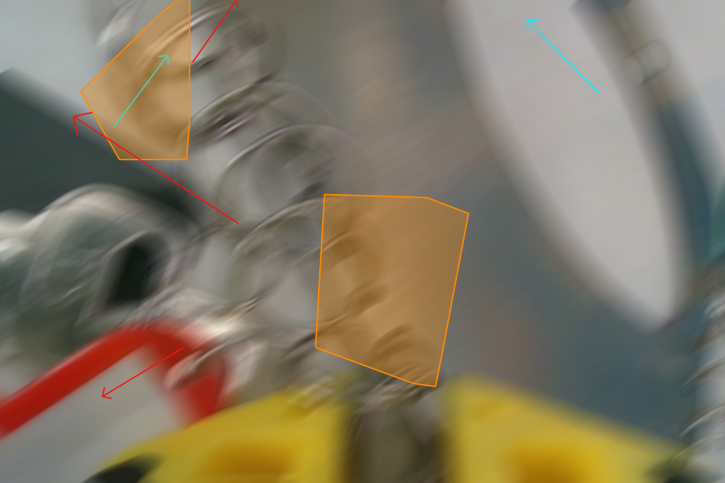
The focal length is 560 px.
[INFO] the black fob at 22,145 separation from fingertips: 6.9 centimeters
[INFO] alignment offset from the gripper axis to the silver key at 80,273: left by 4.5 centimeters; up by 2.8 centimeters
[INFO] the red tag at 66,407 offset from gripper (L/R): left by 4.1 centimeters
